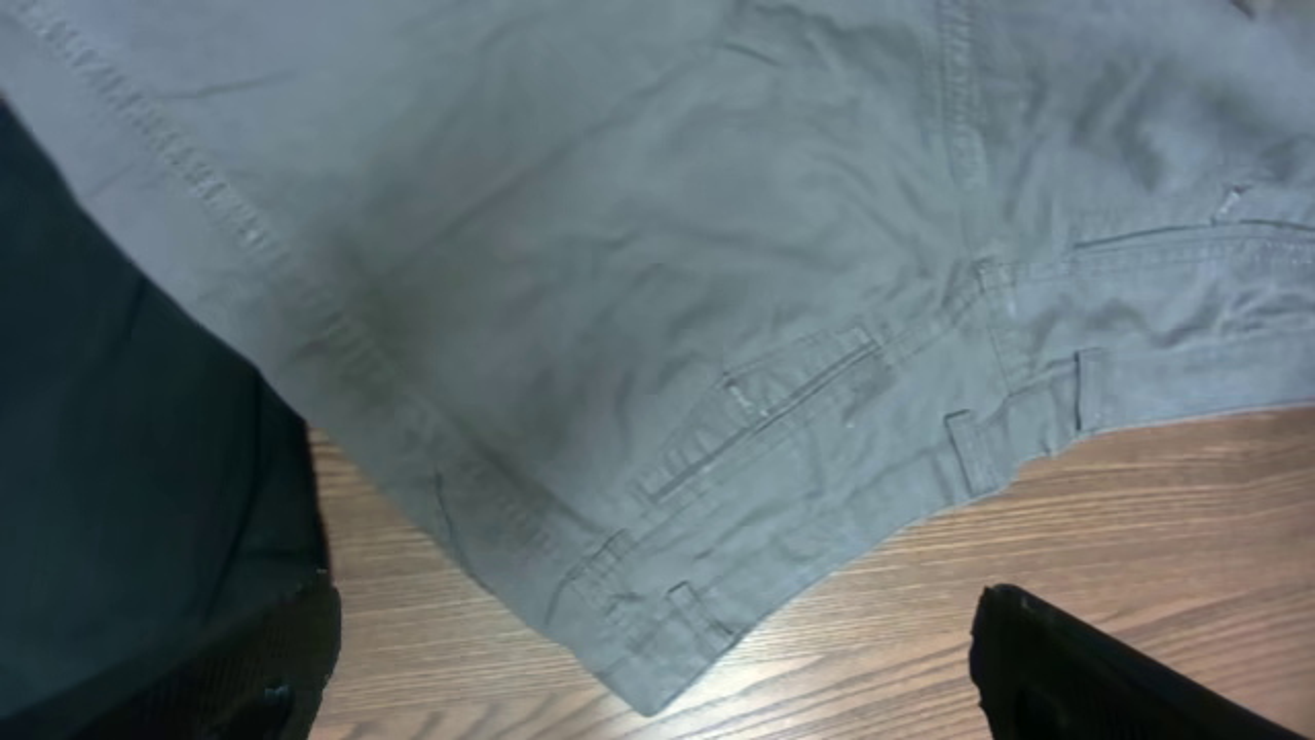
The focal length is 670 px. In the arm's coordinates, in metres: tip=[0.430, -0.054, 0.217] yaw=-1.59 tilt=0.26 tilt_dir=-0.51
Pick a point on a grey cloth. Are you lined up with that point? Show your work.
Grey cloth: pixel (691, 270)
Going straight down, the gripper lands at: (601, 334)
Error right in the image: about 0.042 m
Error up in the image: about 0.030 m
Image right, in the arm's axes = (cos(yaw), sin(yaw)) = (cos(-1.59), sin(-1.59)) = (-0.019, -1.000)
Image up, in the arm's axes = (-sin(yaw), cos(yaw)) = (1.000, -0.019)
Move = error right * image right + error up * image up = 0.042 * (-0.019, -1.000) + 0.030 * (1.000, -0.019) = (0.029, -0.043) m
Target = tip + move = (0.430, -0.054) + (0.029, -0.043) = (0.459, -0.097) m
Distance to move = sqrt(0.029^2 + (-0.043)^2) = 0.052 m
Lined up (within 0.02 m)? 0.052 >= 0.02, so no
